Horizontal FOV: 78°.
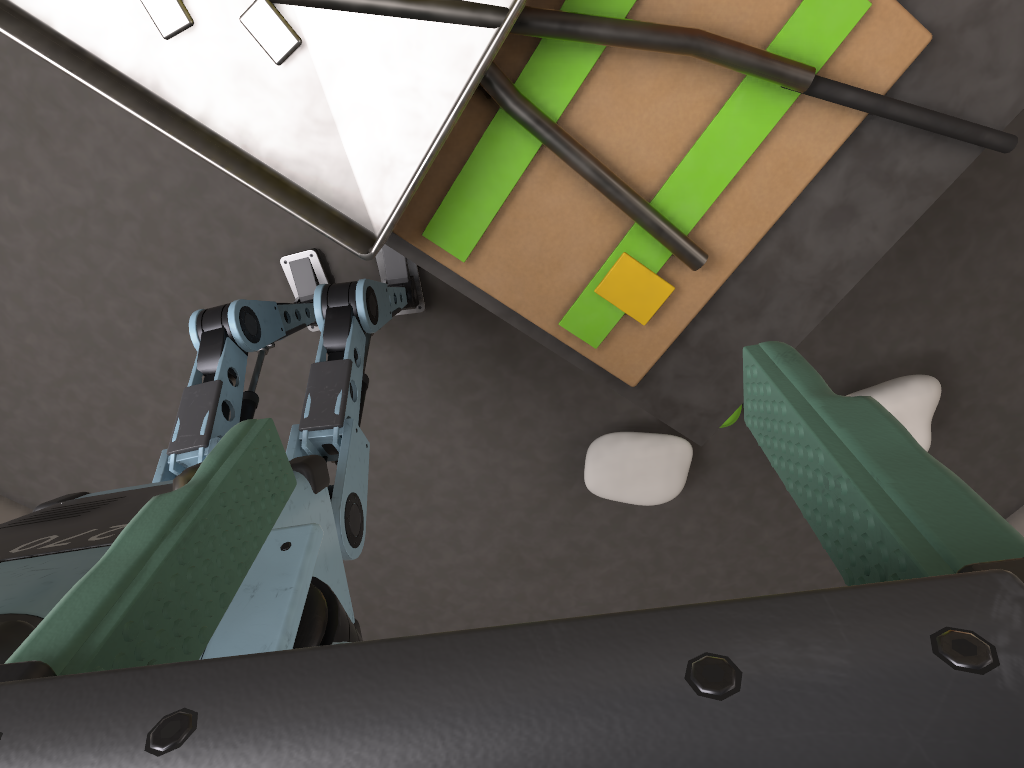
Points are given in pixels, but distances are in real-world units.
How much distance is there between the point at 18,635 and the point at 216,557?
0.303 m

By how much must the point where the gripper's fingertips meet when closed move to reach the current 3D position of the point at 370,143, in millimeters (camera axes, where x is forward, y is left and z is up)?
(540, 153, 270)

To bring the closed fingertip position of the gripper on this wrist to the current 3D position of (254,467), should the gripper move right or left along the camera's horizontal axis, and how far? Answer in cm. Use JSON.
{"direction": "left", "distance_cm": 5.6}

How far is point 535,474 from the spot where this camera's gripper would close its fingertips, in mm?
1651

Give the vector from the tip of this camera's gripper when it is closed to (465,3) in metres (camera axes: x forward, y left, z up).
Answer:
(0.471, 0.044, 0.382)

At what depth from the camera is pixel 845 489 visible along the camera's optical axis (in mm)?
97

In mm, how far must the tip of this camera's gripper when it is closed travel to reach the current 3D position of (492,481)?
1666

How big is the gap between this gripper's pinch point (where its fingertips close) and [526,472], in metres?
1.647

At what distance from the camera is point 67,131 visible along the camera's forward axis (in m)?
1.402

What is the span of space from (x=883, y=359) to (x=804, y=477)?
1.751 m

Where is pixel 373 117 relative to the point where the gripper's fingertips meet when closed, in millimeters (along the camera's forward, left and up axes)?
(527, 147, 293)

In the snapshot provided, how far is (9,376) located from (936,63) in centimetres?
205.9

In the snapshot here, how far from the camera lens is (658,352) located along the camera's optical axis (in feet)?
2.700

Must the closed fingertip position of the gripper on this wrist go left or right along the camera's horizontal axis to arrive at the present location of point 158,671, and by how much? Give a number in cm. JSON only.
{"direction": "left", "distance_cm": 3.6}

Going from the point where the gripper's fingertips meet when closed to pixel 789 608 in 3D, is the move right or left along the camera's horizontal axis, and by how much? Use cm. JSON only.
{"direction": "right", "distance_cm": 2.8}

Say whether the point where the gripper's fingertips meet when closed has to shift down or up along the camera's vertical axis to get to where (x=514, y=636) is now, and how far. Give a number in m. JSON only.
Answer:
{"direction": "down", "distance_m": 0.017}

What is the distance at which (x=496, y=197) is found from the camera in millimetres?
732

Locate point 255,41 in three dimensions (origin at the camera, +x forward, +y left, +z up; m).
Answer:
(0.649, 0.262, 0.350)

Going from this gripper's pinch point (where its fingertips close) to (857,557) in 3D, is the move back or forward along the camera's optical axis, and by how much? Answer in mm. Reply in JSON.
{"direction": "back", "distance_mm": 56}

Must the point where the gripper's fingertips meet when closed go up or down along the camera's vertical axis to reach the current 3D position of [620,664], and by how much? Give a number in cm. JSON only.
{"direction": "down", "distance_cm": 1.7}
